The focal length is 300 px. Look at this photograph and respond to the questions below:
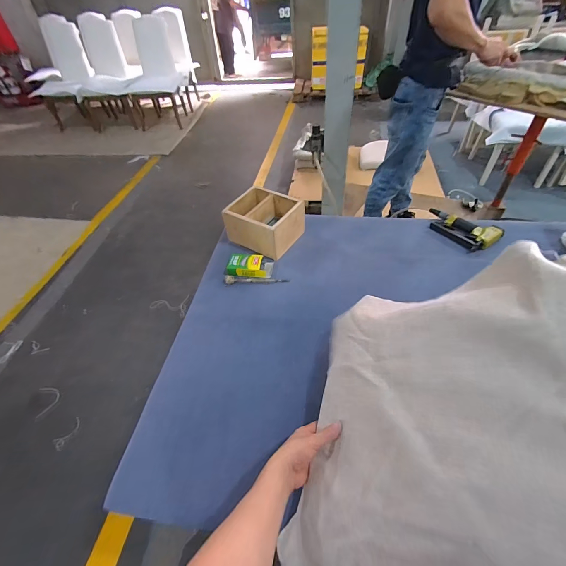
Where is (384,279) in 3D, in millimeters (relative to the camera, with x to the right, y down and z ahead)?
(311, -11, 926)

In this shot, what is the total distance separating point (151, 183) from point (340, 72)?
1892 mm

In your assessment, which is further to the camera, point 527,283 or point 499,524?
point 527,283

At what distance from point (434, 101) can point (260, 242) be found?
87.1 cm

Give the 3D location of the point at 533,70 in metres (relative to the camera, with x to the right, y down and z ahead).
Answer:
(0.893, -0.757, 1.083)

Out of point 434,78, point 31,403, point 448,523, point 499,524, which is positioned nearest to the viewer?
point 499,524

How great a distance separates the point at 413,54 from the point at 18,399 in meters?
2.494

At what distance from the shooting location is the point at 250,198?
3.575 feet

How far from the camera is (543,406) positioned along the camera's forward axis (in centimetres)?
35.1

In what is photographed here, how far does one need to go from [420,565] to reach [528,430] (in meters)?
0.228

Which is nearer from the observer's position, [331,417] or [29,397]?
[331,417]

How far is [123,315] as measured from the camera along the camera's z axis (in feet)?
6.406

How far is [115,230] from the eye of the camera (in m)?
2.396

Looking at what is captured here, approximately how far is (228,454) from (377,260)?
2.282ft

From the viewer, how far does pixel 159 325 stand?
6.161ft

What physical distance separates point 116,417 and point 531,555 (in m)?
1.764

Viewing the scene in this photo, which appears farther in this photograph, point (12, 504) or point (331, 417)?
point (12, 504)

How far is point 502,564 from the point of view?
333 mm

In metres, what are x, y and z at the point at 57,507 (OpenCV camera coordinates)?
(-1.039, 1.037, 1.398)

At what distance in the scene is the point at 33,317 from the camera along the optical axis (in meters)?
1.925

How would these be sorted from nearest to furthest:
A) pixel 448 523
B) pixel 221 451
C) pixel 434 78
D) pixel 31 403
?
1. pixel 448 523
2. pixel 221 451
3. pixel 434 78
4. pixel 31 403

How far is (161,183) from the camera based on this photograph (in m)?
2.596

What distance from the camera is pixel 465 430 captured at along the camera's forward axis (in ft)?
1.337
